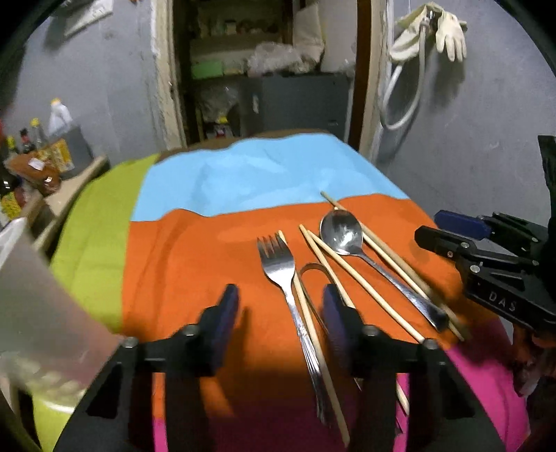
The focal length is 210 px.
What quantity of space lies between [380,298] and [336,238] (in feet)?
0.23

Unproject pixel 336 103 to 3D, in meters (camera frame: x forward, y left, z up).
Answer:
(0.952, -0.307, 0.697)

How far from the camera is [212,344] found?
0.07 m

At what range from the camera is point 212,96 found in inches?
55.56

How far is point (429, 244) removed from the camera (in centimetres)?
13.8

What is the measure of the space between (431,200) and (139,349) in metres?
0.87

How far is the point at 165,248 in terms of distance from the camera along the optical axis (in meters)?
0.18

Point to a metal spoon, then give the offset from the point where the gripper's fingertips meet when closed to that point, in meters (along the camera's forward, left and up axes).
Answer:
(342, 231), offset (0.062, -0.059, 0.038)

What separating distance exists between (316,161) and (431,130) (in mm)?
604

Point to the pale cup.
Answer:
(38, 313)

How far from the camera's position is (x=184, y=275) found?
164mm

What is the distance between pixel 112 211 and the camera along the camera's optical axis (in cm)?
21.4

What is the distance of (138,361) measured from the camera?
2.19 inches

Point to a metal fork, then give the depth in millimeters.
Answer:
(280,268), 163 millimeters

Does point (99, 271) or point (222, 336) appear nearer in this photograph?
point (222, 336)

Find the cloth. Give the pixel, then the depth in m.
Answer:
[195,264], 0.172 m

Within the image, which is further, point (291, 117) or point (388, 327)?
point (291, 117)

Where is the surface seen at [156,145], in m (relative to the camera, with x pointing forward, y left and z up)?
(0.516, 0.363, 0.263)

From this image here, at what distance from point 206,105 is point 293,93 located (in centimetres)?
99.0

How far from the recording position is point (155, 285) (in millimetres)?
154

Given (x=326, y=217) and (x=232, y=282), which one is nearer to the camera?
(x=232, y=282)
